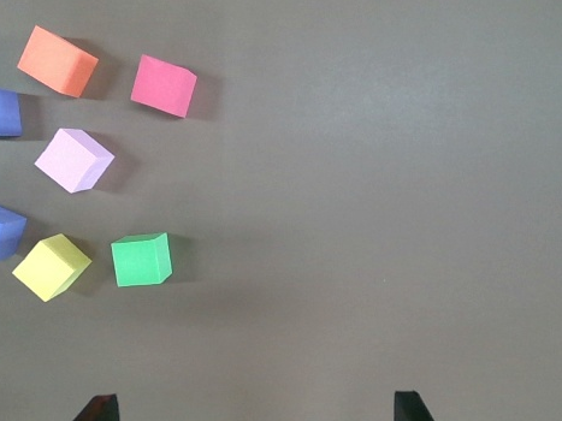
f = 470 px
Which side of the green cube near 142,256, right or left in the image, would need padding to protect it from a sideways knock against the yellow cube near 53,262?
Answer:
left
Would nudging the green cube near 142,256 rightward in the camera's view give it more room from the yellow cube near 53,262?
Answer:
yes
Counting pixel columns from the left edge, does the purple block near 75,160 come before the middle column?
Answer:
yes
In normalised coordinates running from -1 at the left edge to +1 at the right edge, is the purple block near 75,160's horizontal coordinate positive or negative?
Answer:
negative
